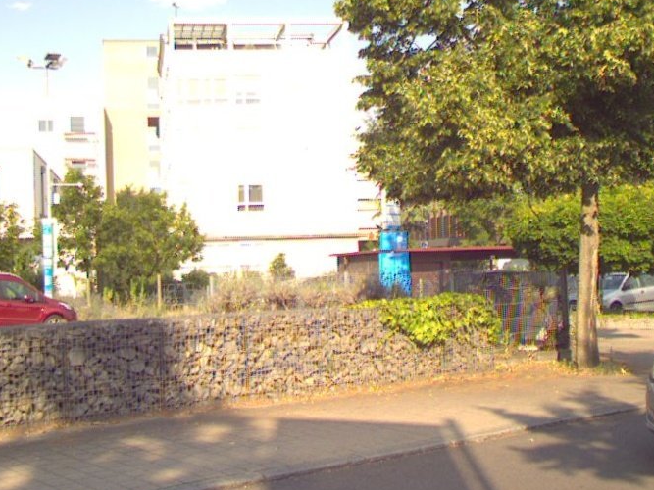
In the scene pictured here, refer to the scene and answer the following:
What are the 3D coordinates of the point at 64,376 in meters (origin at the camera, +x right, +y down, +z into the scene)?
(-2.28, 1.09, 8.25)

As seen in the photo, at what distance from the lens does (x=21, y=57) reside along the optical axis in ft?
97.7

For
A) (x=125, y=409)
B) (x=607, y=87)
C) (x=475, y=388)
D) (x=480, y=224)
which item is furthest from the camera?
(x=480, y=224)

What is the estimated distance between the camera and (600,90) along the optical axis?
41.2 ft

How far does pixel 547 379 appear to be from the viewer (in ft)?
37.6

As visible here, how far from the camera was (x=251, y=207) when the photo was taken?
65631 millimetres

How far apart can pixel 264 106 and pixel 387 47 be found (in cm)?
5309

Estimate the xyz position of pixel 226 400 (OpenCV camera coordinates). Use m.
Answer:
(-0.98, 1.45, 9.37)

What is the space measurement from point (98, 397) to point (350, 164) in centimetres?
637

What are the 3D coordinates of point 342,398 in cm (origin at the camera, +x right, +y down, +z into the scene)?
(14, 149, 988)

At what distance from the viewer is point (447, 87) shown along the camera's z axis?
35.5ft

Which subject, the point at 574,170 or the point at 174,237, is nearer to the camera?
the point at 574,170

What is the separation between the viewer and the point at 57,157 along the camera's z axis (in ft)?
254

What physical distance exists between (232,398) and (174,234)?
3586 cm

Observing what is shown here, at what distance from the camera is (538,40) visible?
12777mm

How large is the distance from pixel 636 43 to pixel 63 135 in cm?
7155

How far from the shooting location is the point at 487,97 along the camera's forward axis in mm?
11078

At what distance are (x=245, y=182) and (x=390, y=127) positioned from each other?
171 feet

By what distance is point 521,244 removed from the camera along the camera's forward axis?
2637 centimetres

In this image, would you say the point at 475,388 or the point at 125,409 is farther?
the point at 475,388

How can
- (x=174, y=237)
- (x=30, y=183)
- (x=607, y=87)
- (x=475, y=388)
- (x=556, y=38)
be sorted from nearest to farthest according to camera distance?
1. (x=475, y=388)
2. (x=556, y=38)
3. (x=607, y=87)
4. (x=174, y=237)
5. (x=30, y=183)

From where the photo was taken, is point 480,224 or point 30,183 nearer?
point 30,183

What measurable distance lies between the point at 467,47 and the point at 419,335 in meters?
3.29
